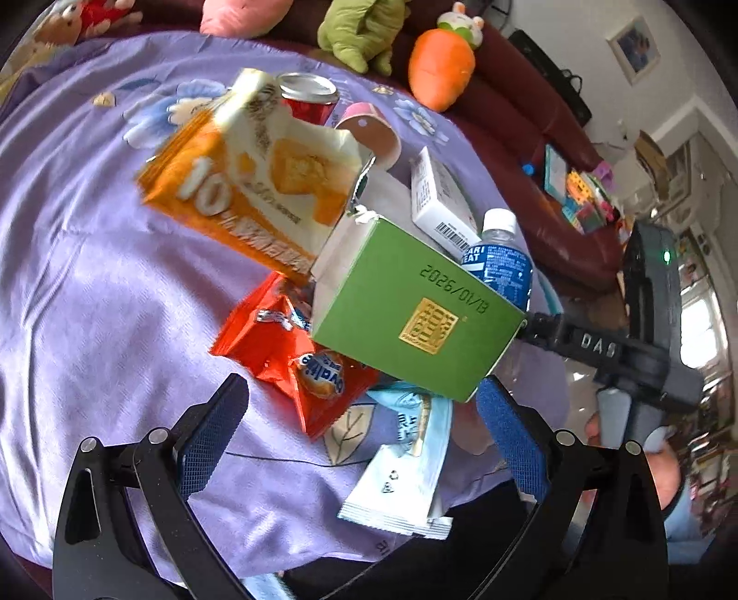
**Edge to edge, how wide is the green box at column 415, row 314?**
approximately 5.9 cm

**Compare the depth of the red can and the white box at column 438, row 198. Which is farther?**
the white box

**how far between the orange carrot at column 442, row 64 and the pink paper cup at column 369, row 129**
approximately 77.5 cm

**Which is at a greater distance from the camera, the orange cake bag or the dark red sofa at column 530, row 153?**
the dark red sofa

